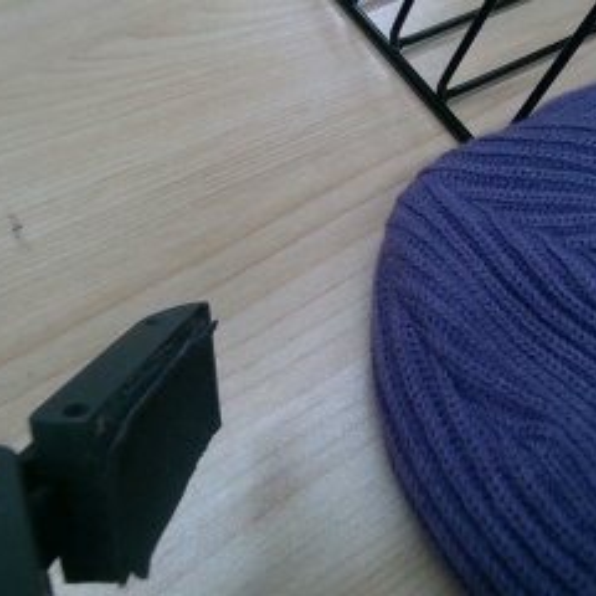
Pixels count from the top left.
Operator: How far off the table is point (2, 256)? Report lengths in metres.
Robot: 0.000
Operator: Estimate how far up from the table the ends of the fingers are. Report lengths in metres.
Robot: 0.043
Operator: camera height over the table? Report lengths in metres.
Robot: 0.149
